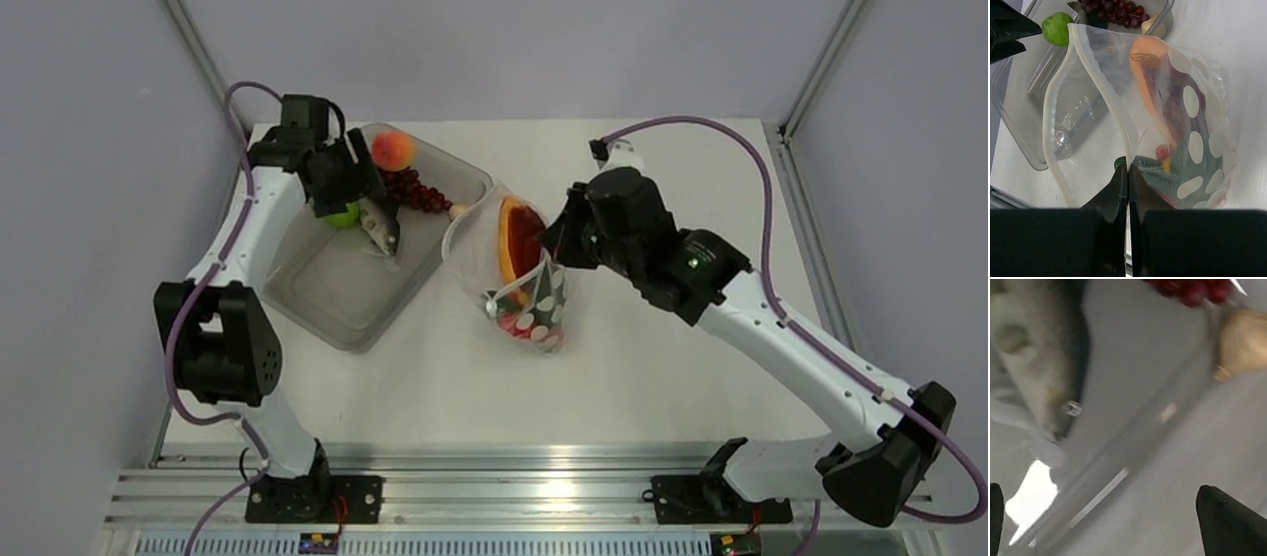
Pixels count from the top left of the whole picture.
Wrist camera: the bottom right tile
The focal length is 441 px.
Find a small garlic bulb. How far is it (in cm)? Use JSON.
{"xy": [1250, 342], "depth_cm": 29.7}
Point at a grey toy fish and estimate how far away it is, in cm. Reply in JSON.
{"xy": [1028, 313], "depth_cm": 24.6}
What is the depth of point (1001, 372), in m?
0.29
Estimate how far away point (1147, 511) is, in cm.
35.4
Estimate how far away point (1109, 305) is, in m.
0.30
